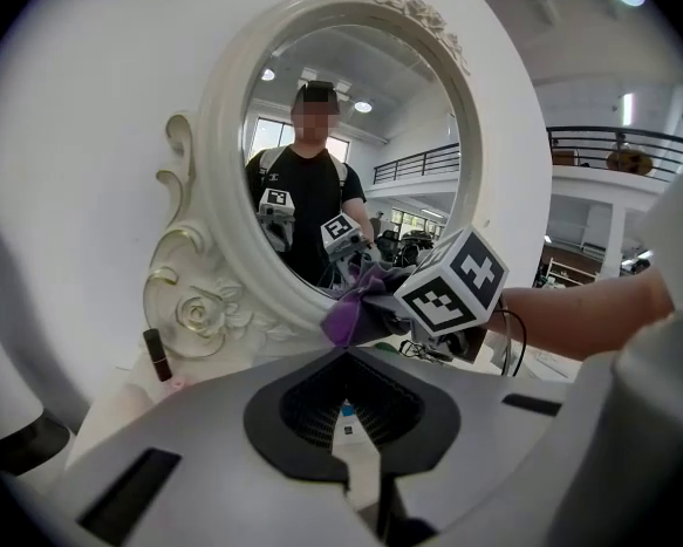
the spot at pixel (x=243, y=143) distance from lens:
0.163 m
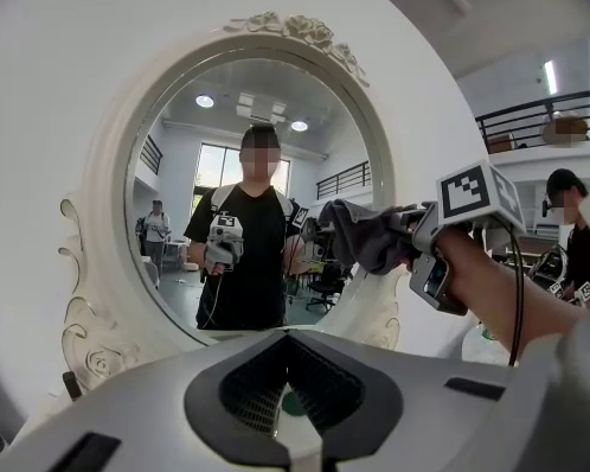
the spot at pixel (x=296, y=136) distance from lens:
5.599 m
